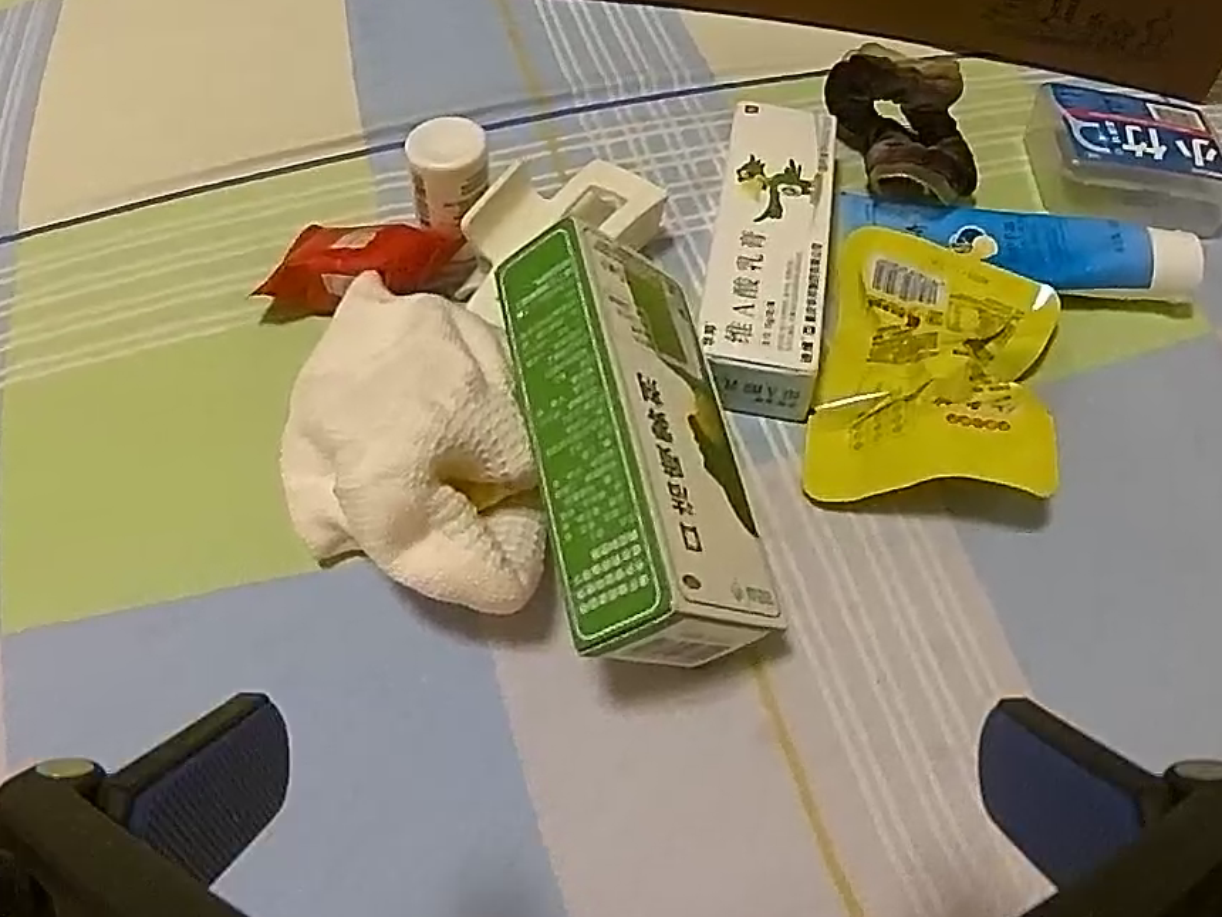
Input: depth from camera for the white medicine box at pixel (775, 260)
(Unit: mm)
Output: 376 mm
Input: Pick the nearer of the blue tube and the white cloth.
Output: The white cloth
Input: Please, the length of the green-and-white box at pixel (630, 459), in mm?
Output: 139 mm
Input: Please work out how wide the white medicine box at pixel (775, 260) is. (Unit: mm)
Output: 43 mm
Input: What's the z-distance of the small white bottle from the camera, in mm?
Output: 367 mm
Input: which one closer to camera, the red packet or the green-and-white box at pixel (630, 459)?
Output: The green-and-white box
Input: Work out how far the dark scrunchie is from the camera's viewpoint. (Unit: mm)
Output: 446 mm
